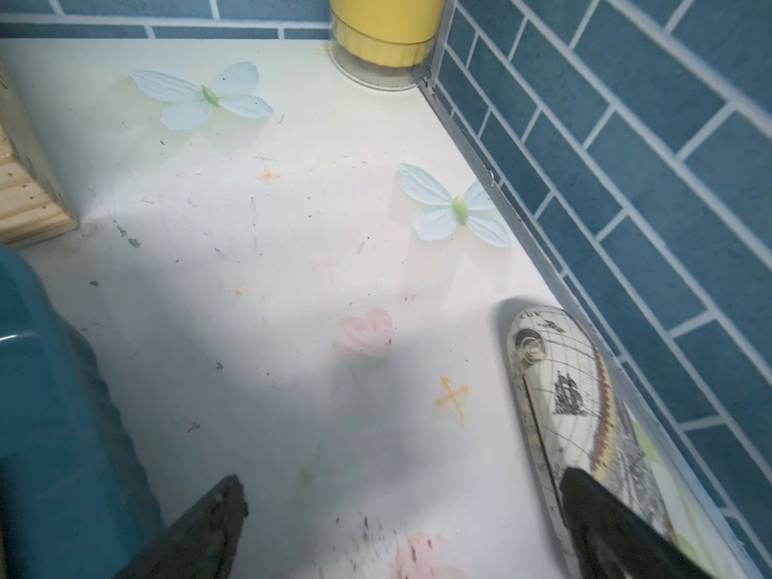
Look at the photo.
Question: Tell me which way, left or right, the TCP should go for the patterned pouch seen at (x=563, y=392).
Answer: That's right.

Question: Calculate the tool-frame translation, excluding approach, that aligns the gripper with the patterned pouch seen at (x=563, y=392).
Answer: Move 9.6 cm right and 4.1 cm down.

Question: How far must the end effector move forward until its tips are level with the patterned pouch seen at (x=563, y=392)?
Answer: I'd say 8.5 cm.

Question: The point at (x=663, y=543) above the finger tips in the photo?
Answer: No.

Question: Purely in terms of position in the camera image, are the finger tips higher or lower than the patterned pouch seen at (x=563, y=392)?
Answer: The finger tips are lower in the camera image.

